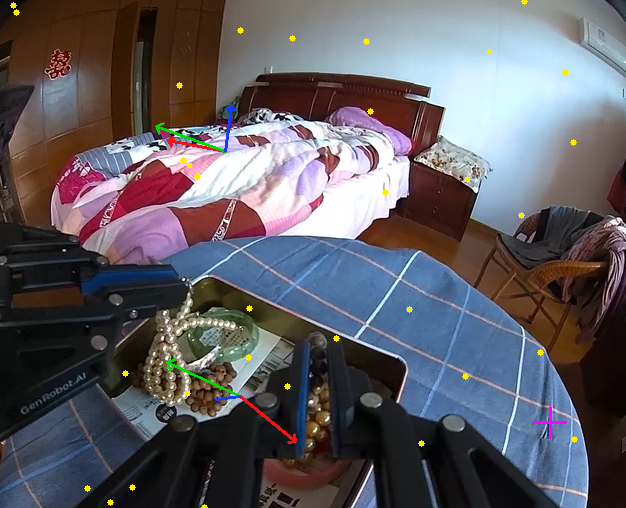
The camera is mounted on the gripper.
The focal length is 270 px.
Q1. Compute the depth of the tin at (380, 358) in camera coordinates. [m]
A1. 0.19

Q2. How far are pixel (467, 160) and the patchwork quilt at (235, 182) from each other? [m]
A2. 1.65

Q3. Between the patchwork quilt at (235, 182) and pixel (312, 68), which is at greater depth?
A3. pixel (312, 68)

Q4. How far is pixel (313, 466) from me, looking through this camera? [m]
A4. 0.14

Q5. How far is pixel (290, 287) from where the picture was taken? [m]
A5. 0.30

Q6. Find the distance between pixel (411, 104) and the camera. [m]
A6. 1.74

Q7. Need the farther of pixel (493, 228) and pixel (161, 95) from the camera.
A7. pixel (161, 95)

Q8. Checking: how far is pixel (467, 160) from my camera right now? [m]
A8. 1.61

